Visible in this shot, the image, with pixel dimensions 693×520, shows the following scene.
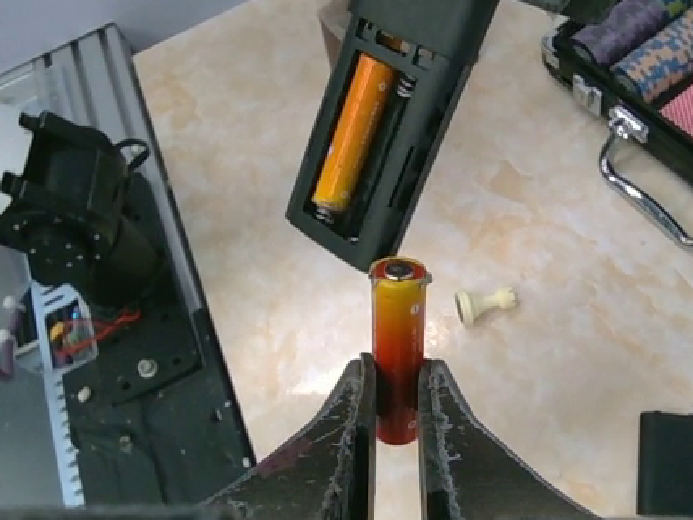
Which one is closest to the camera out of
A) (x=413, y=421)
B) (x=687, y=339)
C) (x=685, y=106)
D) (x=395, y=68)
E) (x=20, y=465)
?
(x=413, y=421)

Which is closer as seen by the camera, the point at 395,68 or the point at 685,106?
the point at 395,68

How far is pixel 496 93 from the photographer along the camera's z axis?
22.05 inches

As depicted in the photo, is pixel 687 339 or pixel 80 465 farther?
pixel 80 465

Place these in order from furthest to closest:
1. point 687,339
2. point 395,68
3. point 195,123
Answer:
point 195,123 > point 687,339 > point 395,68

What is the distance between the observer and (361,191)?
0.191 metres

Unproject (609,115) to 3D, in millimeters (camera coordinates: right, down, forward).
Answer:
(190, -104, 491)

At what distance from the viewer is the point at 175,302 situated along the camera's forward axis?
1.760ft

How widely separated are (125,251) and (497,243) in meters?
0.263

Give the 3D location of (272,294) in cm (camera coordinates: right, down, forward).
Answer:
(-5.3, 2.5, 52.8)

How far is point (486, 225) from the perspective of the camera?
0.504 m

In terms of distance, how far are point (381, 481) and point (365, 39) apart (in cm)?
12.6

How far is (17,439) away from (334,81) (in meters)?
0.443

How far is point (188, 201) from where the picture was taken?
59.5 centimetres

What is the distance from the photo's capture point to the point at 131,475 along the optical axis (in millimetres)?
478

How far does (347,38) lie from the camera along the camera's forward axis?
18.3 cm

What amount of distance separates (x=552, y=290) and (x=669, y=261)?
0.080 meters

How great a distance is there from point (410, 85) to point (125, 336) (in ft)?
1.338

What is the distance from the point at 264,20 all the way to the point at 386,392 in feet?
2.026

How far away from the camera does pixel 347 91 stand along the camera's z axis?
0.610 ft

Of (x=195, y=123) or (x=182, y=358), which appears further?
(x=195, y=123)

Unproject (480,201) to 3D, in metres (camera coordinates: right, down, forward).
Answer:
(0.100, -0.043, 0.514)

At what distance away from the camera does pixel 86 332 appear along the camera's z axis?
542 mm
